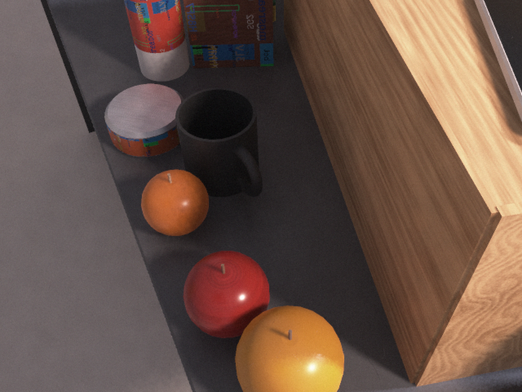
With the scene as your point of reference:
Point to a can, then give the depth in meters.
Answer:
(143, 120), 0.559 meters

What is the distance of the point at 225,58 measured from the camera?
25.89 inches

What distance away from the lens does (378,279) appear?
0.457 meters

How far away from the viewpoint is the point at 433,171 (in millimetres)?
312

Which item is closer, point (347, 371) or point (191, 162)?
point (347, 371)

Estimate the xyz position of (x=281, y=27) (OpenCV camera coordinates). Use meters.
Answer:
(0.027, -0.222, 0.720)

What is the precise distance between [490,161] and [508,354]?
18.7 cm

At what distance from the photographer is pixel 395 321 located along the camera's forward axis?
428mm

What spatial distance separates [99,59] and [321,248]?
1.277 feet

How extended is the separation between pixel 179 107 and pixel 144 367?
83.8 cm

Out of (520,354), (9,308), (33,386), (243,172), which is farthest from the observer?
(9,308)

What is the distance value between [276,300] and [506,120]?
24.3cm

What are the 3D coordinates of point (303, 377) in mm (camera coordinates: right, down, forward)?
(28, 117, 353)

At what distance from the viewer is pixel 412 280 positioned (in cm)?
37.5

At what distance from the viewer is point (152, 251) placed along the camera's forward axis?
497mm

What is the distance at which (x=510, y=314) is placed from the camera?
0.340 meters

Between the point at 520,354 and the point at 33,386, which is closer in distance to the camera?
the point at 520,354

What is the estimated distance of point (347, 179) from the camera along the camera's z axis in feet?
1.667
